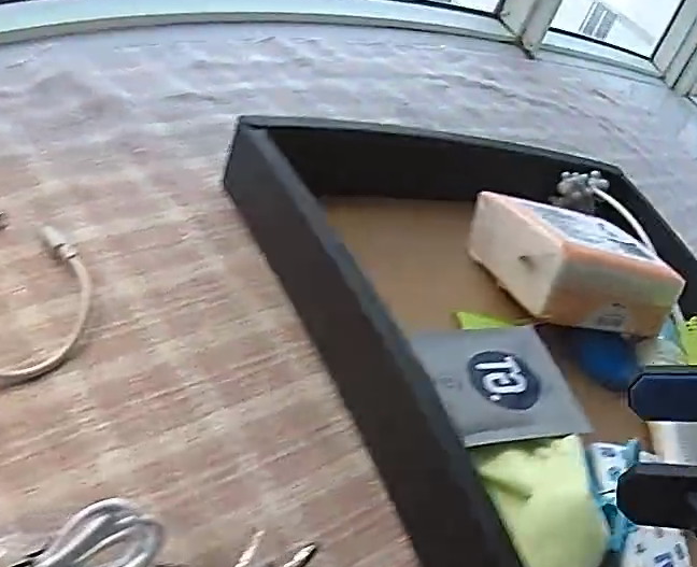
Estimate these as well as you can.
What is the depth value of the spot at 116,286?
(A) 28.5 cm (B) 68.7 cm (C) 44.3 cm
(A) 28.5 cm
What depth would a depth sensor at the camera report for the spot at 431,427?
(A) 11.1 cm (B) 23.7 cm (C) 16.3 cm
(B) 23.7 cm
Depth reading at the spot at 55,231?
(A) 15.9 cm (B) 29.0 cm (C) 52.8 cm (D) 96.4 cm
(B) 29.0 cm
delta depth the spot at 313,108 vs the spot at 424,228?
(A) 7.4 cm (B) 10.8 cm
(A) 7.4 cm
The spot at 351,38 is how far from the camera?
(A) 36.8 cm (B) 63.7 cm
(B) 63.7 cm
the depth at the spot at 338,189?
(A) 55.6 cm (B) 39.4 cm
(B) 39.4 cm
